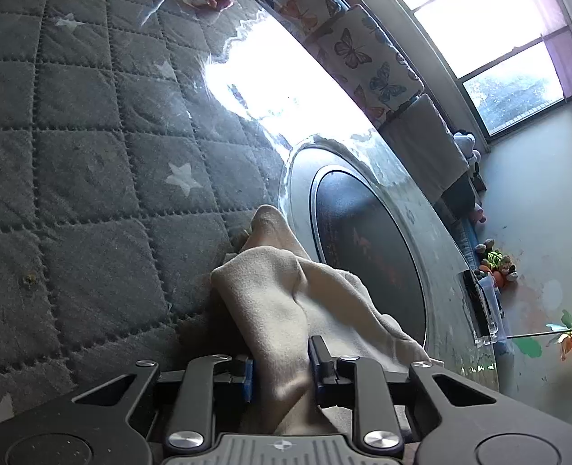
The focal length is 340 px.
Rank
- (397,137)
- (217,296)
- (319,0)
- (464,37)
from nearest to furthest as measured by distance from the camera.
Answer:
(217,296)
(319,0)
(397,137)
(464,37)

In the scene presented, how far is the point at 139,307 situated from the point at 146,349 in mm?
19

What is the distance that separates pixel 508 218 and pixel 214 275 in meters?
2.574

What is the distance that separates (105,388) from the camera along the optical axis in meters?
0.072

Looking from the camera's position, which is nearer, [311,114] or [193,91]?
[193,91]

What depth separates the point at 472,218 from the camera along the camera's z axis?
2.200 metres

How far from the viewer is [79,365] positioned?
104 millimetres

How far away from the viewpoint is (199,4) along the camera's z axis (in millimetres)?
314

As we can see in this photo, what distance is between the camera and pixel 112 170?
15.4 centimetres

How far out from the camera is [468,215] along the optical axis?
7.187 feet

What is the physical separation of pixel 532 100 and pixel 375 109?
193.4cm

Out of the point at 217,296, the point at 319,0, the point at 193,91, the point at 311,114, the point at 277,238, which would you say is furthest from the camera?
the point at 319,0

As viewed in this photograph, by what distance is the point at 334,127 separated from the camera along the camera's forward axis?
0.432 m

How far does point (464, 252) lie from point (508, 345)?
27.75 inches

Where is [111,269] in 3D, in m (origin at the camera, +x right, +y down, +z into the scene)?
(-0.077, 0.015, 0.133)

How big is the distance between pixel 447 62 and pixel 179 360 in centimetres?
292.9

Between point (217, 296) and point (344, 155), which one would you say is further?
point (344, 155)

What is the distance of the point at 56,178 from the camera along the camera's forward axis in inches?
5.02

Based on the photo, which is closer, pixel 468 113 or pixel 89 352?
pixel 89 352

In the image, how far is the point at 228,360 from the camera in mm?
104

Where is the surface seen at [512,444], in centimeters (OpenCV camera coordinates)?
(4.7, 4.2, 4.7)

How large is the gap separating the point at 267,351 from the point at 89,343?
0.243 feet

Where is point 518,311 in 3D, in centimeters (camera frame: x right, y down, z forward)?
(141.6, 44.4, 164.2)
